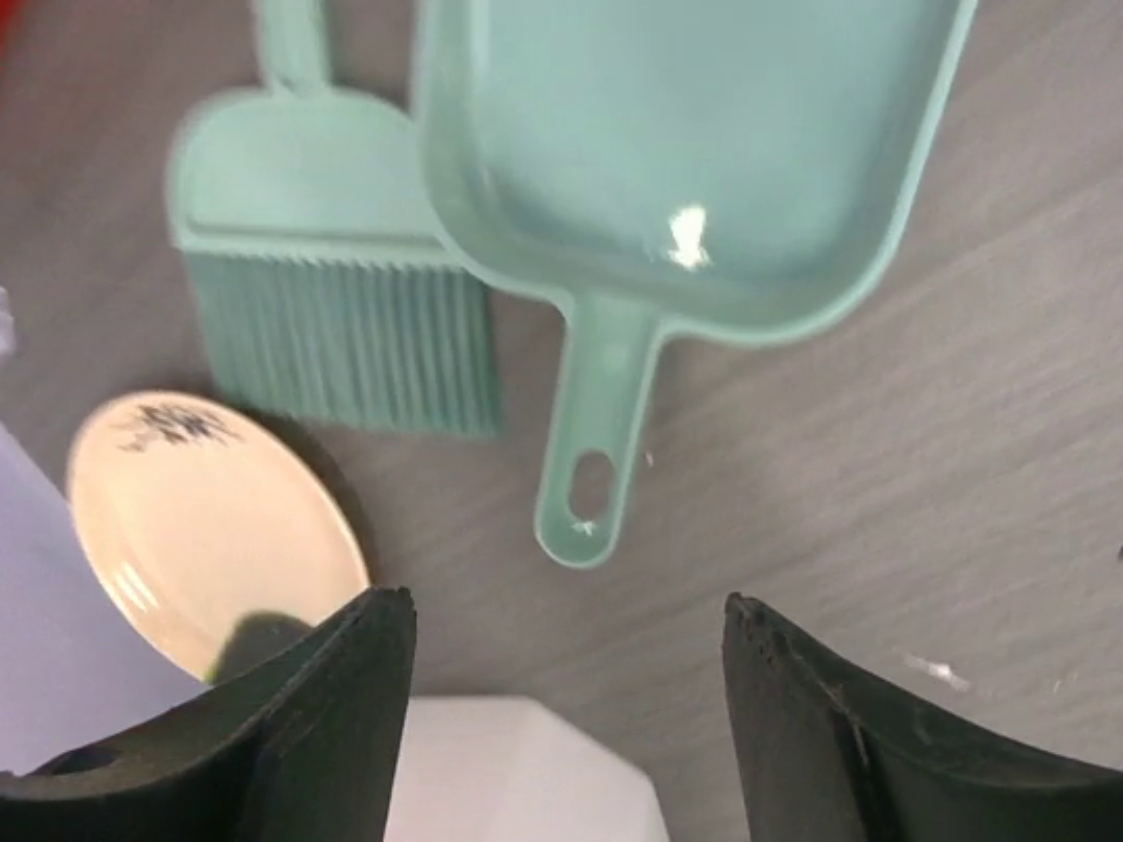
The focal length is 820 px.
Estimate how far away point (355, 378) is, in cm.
30.8
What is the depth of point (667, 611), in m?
0.310
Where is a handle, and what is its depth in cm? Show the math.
Pixel: (613, 342)
Edge pixels: (550, 425), (638, 441)
Apparent span = sqrt((638 - 550)^2 + (441 - 425)^2) = 89 px
Physical span ≈ 2.8 cm
Distance from the camera = focal length * physical span / apparent span = 820 * 2.8 / 89 = 25.8 cm
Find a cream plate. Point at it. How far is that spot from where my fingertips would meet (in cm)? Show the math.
Where the fingertips would meet: pixel (566, 605), depth ≈ 14.9 cm
Cream plate: pixel (205, 526), depth ≈ 36.5 cm
Ahead = object depth - fingertip depth = 36.5 - 14.9 = 21.6 cm
Right of the fingertips ≈ -16.7 cm
Down from the fingertips ≈ -0.9 cm
Total distance = sqrt(ahead^2 + right^2 + down^2) = sqrt(21.6^2 + (-16.7)^2 + (-0.9)^2) = 27.3 cm
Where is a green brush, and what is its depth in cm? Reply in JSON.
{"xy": [340, 313], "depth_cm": 29.6}
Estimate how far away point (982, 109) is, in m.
0.209
